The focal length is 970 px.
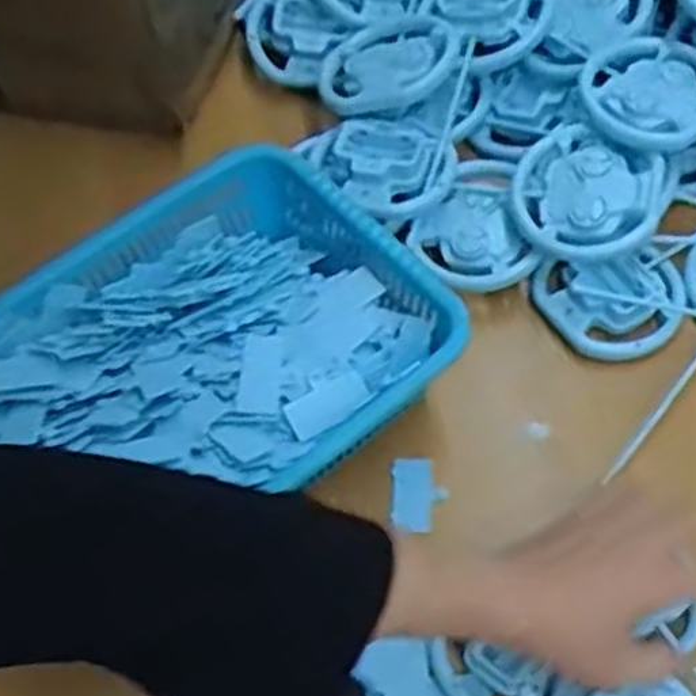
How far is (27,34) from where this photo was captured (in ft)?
2.487

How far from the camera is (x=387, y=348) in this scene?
0.620 metres

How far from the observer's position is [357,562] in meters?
0.413

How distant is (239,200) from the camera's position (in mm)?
692

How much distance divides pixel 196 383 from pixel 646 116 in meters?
0.359

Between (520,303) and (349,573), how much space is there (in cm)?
34.8

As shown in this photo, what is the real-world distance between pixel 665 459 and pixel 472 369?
16.3 centimetres

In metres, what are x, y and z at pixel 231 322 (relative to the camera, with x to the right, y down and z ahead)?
(-0.073, -0.014, 0.637)

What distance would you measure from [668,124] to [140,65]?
0.397m

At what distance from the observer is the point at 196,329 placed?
0.638m

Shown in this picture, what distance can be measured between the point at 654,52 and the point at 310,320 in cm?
33.0

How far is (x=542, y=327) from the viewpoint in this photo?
708 millimetres

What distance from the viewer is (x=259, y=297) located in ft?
2.135

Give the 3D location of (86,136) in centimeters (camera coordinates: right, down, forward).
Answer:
(-20.8, -16.5, 83.5)

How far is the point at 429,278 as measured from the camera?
2.045ft

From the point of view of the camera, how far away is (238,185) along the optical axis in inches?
27.14

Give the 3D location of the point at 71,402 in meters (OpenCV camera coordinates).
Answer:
(-0.167, 0.035, 0.605)

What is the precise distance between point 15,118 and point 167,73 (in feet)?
0.409
